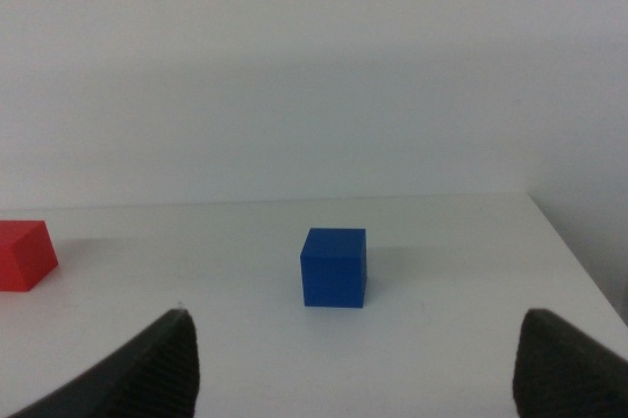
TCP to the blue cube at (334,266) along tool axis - 11.1 inches
